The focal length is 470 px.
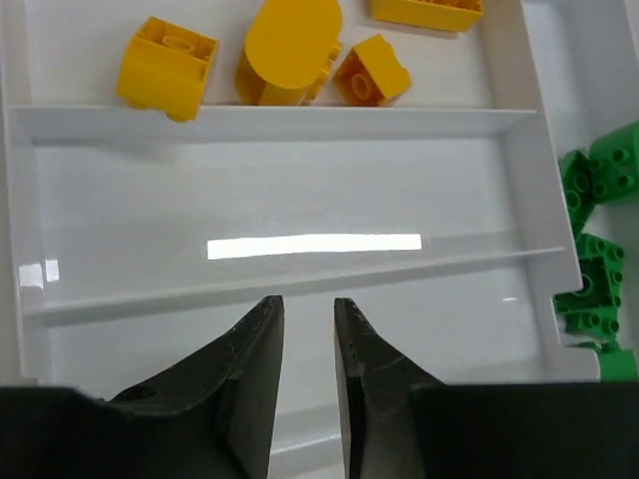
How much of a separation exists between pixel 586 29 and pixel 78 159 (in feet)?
1.085

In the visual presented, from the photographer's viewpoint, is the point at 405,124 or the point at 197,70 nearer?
the point at 197,70

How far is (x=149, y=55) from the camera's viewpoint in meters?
0.187

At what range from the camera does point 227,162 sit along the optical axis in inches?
9.35

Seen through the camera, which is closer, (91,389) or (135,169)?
(91,389)

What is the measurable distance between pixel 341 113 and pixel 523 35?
12.8cm

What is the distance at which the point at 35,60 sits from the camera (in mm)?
219

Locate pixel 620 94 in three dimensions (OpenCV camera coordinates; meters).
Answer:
(0.197, -0.095, 0.302)

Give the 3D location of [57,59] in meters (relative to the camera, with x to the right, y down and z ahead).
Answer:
(-0.121, -0.083, 0.222)

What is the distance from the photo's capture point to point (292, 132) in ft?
0.802

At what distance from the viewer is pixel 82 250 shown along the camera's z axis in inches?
8.26

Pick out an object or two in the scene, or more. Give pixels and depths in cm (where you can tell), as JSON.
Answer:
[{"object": "green bricks", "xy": [601, 250]}, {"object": "yellow bricks", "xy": [288, 58], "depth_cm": 22.3}]

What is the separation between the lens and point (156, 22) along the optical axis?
210mm

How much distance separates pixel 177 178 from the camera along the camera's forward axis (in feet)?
0.750

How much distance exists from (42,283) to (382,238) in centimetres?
16.3

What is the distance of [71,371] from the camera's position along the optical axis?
0.200 meters

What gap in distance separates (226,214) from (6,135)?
0.306ft

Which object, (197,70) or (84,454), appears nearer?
(84,454)
